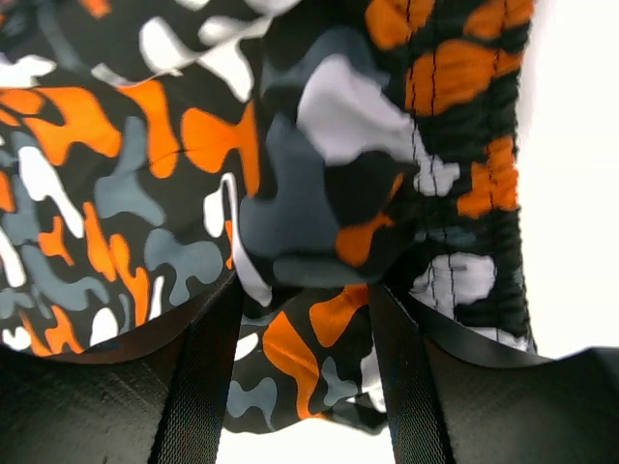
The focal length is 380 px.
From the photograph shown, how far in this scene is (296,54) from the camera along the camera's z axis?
105 mm

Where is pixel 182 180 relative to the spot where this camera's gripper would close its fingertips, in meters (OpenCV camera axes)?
(-0.049, -0.039, 0.003)

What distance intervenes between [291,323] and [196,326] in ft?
0.203

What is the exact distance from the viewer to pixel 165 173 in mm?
156

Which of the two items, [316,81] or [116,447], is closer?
[116,447]

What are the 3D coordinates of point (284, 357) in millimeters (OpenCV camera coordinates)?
(-11, 51, 153)

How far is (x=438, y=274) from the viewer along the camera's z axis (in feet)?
0.395

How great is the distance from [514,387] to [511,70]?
8.6 cm

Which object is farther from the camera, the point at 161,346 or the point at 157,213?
the point at 157,213

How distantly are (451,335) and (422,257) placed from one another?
0.135 ft

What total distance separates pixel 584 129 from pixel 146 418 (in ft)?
0.406

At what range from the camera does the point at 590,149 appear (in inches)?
4.05

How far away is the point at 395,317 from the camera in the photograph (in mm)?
103

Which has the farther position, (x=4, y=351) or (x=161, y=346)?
(x=161, y=346)

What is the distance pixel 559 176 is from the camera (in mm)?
109

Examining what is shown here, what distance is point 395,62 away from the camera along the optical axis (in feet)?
0.341

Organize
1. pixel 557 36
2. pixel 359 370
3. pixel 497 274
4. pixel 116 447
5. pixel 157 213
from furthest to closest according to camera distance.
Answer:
pixel 157 213 → pixel 359 370 → pixel 497 274 → pixel 557 36 → pixel 116 447

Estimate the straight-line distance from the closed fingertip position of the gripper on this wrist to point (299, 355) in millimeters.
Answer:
31

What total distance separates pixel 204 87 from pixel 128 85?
38 millimetres

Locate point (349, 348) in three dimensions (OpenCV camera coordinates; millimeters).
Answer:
(15, 44, 143)

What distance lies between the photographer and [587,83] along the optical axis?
0.097m

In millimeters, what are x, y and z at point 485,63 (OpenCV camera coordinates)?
(46, -44, 99)

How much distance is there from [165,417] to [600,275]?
12.9 centimetres

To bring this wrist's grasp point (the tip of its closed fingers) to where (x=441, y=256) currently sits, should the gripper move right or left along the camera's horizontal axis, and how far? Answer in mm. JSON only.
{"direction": "right", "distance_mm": 44}

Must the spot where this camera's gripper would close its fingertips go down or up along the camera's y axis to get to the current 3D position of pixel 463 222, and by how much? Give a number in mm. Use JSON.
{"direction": "up", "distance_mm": 21}

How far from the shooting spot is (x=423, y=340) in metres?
0.080

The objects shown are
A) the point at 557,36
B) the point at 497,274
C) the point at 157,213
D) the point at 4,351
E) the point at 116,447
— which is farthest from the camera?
the point at 157,213
